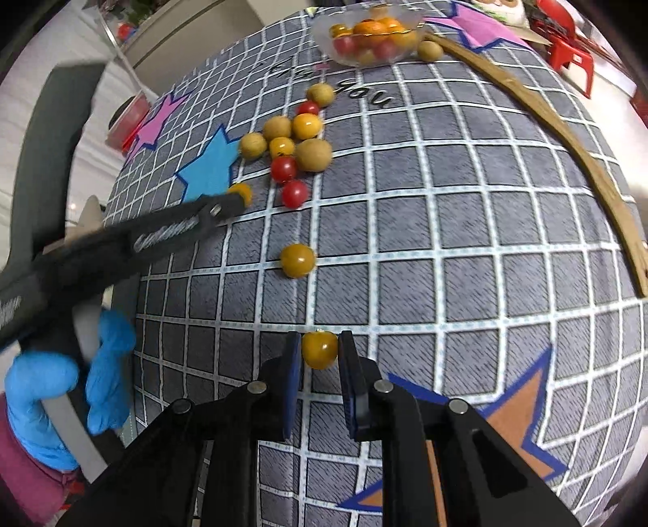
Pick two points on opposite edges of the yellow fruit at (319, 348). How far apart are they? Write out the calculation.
True size: about 2.1 cm
Endpoints: (319, 330), (319, 369)
Size in pixels = 369 - 330 = 39 px
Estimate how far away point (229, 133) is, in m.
0.24
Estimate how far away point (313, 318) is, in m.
0.16
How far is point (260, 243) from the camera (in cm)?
18.4
